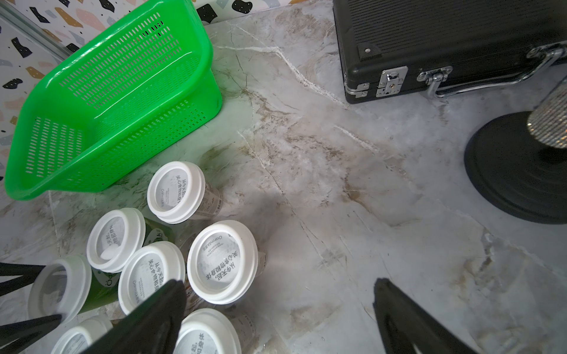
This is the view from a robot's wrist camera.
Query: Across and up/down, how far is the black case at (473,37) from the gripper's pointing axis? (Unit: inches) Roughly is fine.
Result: Move the gripper 8 inches right and 5 inches up.
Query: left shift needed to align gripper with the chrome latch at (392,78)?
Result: nope
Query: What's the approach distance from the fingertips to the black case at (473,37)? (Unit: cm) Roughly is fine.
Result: 18 centimetres in the pointing direction.
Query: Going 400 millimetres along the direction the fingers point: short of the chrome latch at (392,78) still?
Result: nope
